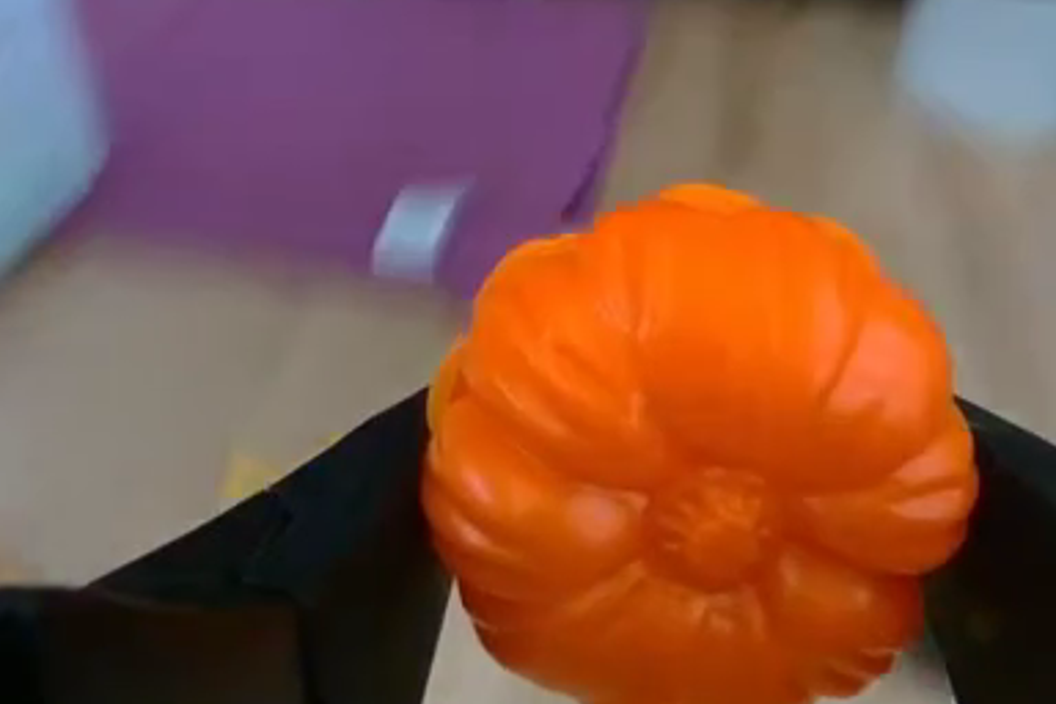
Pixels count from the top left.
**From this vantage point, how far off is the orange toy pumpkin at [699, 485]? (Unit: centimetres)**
8 cm

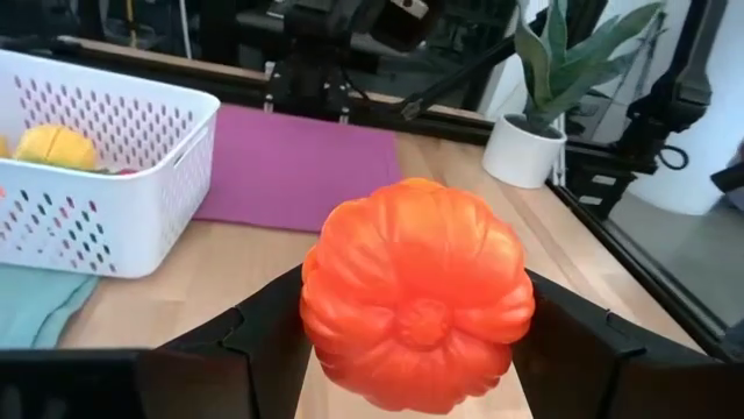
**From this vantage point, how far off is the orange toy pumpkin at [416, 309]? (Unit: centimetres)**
8 cm

